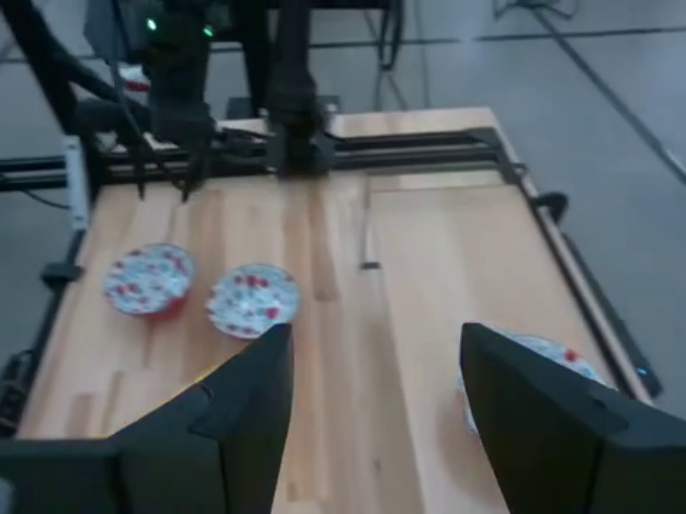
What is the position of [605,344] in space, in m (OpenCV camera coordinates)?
(0.282, 0.095, 0.504)

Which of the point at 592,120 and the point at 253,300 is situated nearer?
the point at 253,300

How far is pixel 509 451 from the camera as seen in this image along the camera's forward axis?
0.083 meters

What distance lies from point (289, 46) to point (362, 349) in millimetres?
466

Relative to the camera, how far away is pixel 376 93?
2.375 metres

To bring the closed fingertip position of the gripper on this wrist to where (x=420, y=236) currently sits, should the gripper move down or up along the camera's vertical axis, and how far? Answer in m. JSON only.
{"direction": "up", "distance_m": 0.043}

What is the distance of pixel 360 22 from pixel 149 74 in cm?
294.2

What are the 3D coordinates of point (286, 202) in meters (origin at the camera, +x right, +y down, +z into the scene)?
(-0.098, -0.095, 0.800)

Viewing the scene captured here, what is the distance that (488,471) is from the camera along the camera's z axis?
1.248 ft

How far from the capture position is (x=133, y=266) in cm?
65.4

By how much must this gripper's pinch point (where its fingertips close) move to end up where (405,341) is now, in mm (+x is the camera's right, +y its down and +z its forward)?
(53, 65, 350)

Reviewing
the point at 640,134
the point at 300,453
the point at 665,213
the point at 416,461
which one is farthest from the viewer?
the point at 640,134

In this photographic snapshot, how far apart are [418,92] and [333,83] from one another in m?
0.470

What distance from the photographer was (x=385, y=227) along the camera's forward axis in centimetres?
56.0

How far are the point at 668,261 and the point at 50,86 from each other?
6.776 feet

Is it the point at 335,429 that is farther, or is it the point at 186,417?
the point at 335,429

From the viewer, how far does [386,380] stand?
588 millimetres

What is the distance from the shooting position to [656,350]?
5.141 ft

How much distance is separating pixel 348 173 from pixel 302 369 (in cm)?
39.8

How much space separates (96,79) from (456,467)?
0.713 meters

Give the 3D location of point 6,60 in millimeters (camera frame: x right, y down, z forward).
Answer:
(-2065, -1205, 2768)

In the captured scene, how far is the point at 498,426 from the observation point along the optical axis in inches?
3.43

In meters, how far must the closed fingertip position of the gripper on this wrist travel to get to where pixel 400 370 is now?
0.344

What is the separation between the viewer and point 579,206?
202.4 centimetres

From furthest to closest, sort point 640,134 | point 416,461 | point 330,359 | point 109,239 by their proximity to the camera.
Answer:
1. point 640,134
2. point 109,239
3. point 330,359
4. point 416,461

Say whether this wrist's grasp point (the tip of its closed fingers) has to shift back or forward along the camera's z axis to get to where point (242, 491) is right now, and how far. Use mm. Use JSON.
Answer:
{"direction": "back", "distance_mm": 43}

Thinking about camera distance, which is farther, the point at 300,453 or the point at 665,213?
the point at 665,213
